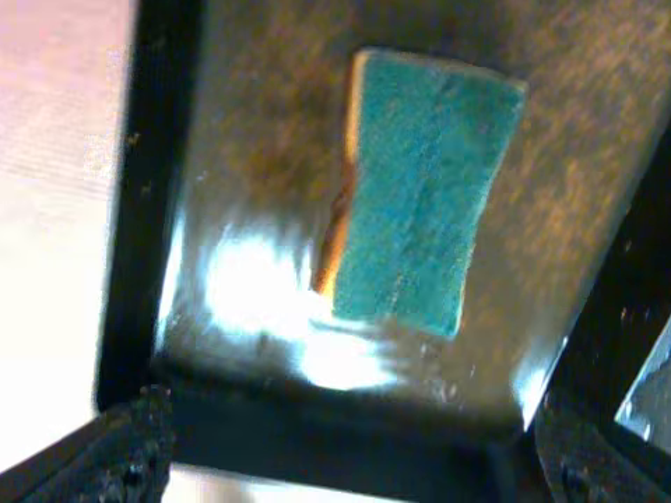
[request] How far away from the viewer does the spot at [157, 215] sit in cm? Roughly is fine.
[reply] 16
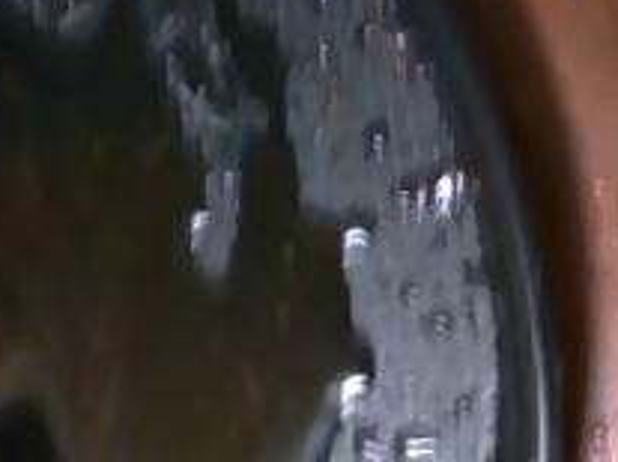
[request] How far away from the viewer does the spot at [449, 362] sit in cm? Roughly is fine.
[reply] 21
